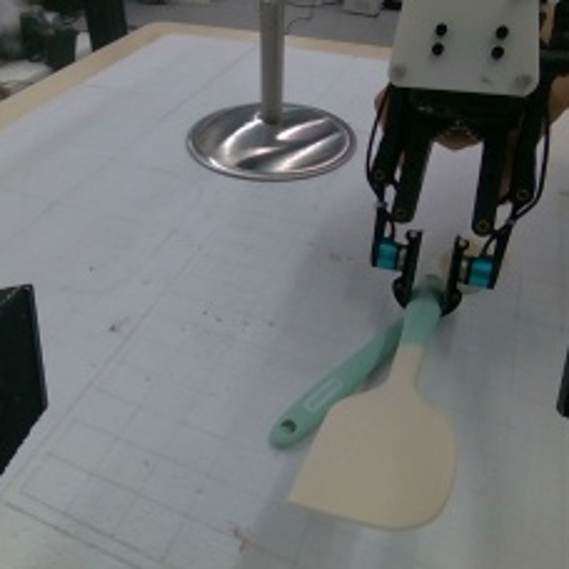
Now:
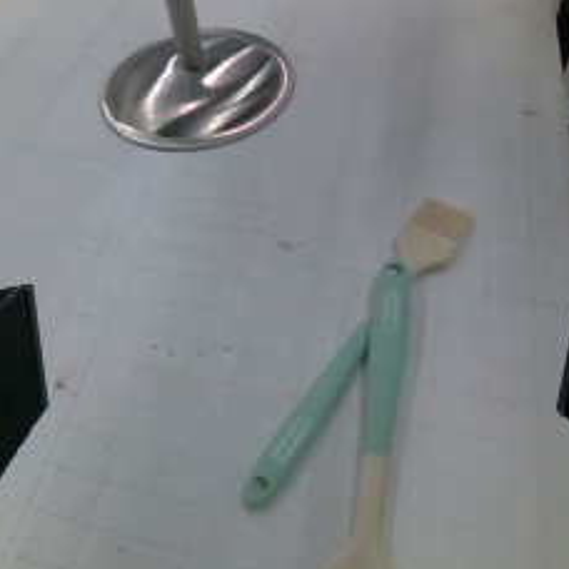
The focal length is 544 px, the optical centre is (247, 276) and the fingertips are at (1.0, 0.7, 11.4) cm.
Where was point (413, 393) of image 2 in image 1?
[439, 381]
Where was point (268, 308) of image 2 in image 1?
[312, 299]
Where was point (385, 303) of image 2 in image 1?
[420, 305]
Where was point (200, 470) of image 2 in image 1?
[232, 411]
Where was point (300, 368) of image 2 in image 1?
[336, 346]
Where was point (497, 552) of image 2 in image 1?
[515, 522]
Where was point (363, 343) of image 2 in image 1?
[396, 336]
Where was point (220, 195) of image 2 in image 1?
[281, 214]
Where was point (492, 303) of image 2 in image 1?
[522, 324]
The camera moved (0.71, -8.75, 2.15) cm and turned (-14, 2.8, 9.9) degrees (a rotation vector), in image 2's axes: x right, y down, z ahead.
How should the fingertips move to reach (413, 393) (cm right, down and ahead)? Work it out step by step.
Match in image 1: (439, 381)
Lens distortion: small
Corrected for the turn = (439, 381) rotated by (14, -2.8, -9.9) degrees = (411, 215)
Disparity in y = 215 - 393 = -178 px
Pixels from centre = 215 - 276 = -61 px
Depth = (focal length * move down - pixels from centre * move ahead) / disparity = (544 * (-8.75) - (-61) * 2.15) / (-178) = (-4760 - (-131.15)) / (-178) = -4628.85 / (-178) = 26.0 cm
Right of the camera = (x - centre x) * depth / focal length = (413 - 247) * 26.0 / 544 = 7.9 cm
Down from the camera = (y - centre y) * depth / focal length = (393 - 276) * 26.0 / 544 = 5.6 cm
From the fingertips = (right, down, depth) - fingertips = (7.9, 5.6, 26.0) - (1.0, 0.7, 11.4) = (6.9, 4.9, 14.6) cm
Would closing now pinch that exact spot? no
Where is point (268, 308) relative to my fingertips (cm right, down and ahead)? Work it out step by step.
Match in image 1: (312, 299)
Lens distortion: small
Corrected for the turn = (312, 299) rotated by (14, -2.8, -9.9) degrees = (278, 156)
Disparity in y = 156 - 308 = -152 px
Pixels from centre = 156 - 276 = -120 px
Depth = (focal length * move down - pixels from centre * move ahead) / disparity = (544 * (-8.75) - (-120) * 2.15) / (-152) = (-4760 - (-258)) / (-152) = -4502 / (-152) = 29.6 cm
Right of the camera = (x - centre x) * depth / focal length = (268 - 247) * 29.6 / 544 = 1.1 cm
Down from the camera = (y - centre y) * depth / focal length = (308 - 276) * 29.6 / 544 = 1.7 cm
From the fingertips = (right, down, depth) - fingertips = (1.1, 1.7, 29.6) - (1.0, 0.7, 11.4) = (0.1, 1.0, 18.2) cm
Would closing now pinch that exact spot? no
